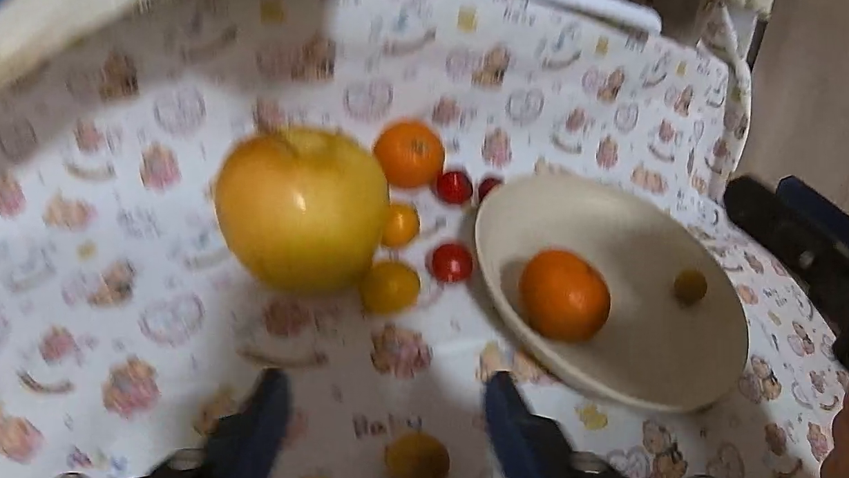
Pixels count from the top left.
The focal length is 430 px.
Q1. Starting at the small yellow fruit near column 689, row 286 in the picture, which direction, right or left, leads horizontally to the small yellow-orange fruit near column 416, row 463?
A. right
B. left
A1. B.

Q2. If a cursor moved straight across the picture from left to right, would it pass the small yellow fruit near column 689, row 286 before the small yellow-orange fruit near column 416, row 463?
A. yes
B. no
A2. B.

